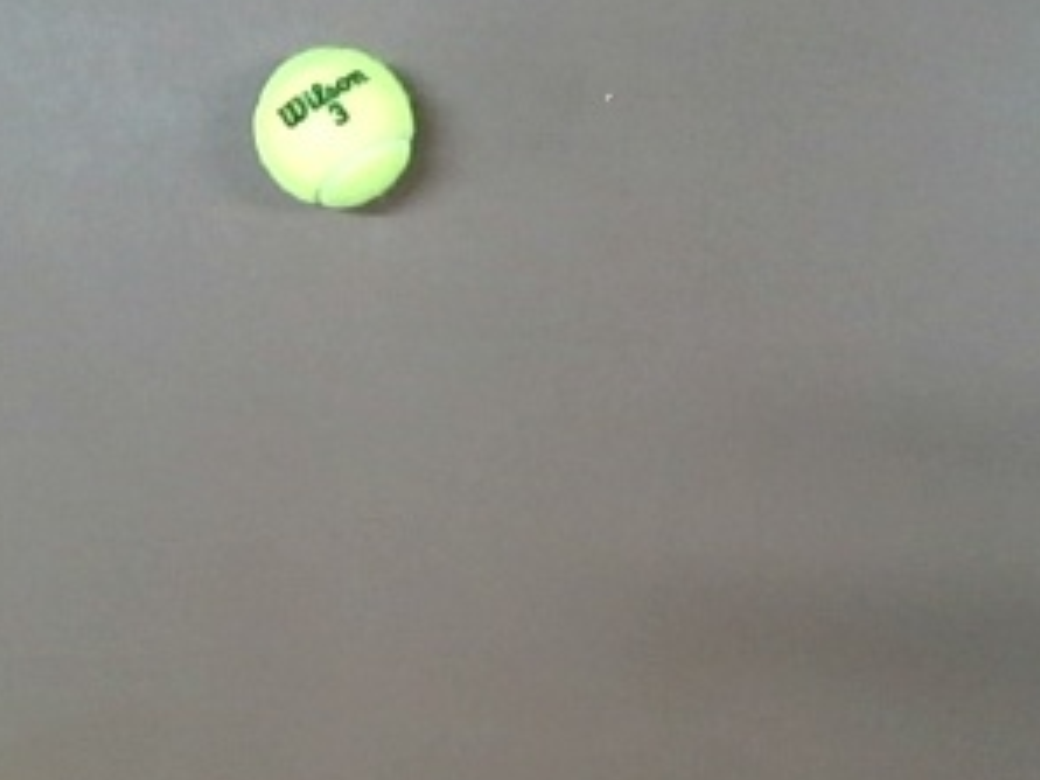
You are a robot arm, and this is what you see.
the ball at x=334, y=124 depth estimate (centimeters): 57
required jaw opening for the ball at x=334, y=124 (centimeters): 7
